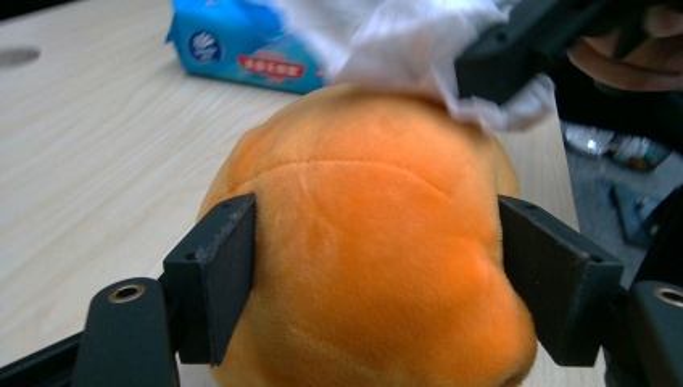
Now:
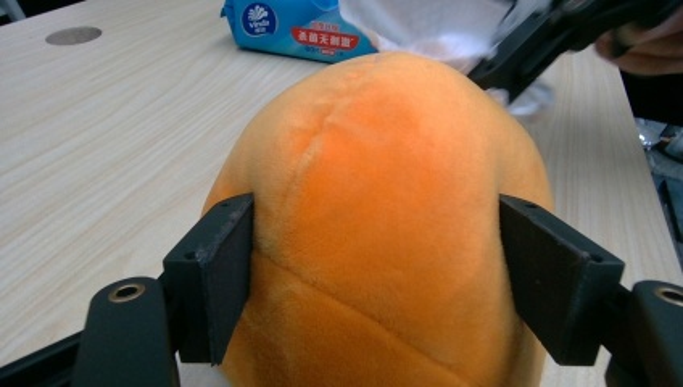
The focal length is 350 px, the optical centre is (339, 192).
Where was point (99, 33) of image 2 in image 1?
[36, 56]
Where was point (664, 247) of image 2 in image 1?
hidden
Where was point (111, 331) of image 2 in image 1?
on the gripper
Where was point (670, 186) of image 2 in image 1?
[619, 192]
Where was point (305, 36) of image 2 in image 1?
[252, 64]
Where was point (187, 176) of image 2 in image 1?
[121, 215]
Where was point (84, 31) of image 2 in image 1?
[20, 55]
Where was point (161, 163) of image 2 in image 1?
[95, 201]
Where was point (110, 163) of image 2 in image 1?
[38, 203]
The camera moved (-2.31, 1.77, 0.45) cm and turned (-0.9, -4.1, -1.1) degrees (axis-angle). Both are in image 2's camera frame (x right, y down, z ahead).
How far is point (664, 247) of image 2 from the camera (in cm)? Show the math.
In image 1: hidden, so can't triangulate
Estimated depth ~ 18.7 cm
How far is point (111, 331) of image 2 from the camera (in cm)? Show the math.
In image 1: it moves with the camera, so can't triangulate
Estimated depth ~ 5.3 cm
